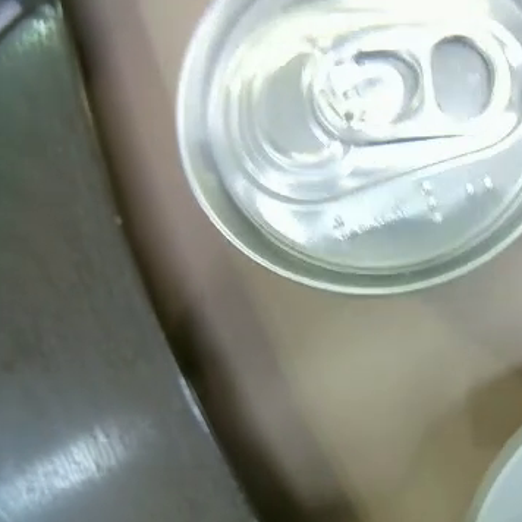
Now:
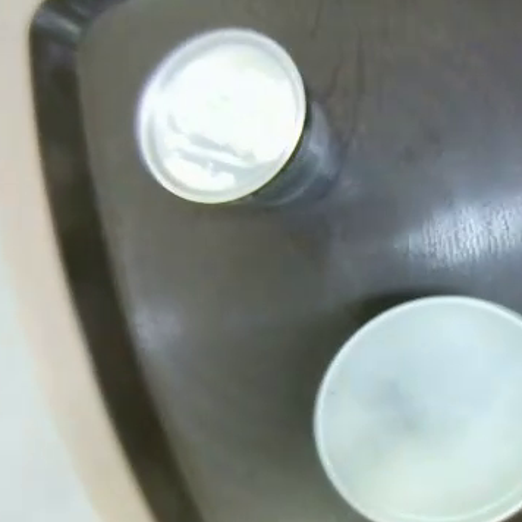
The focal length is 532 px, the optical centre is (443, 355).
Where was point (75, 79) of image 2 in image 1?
out of view
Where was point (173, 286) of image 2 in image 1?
out of view
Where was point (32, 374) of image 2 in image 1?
out of view
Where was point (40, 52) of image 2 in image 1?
out of view
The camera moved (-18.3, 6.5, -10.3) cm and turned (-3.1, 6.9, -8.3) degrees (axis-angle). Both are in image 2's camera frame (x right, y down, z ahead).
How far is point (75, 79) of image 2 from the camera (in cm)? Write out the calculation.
Same point in image 1: out of view, so can't triangulate
Estimated depth ≈ 21.8 cm
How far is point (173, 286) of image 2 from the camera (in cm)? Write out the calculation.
Same point in image 1: out of view, so can't triangulate
Estimated depth ≈ 25.5 cm
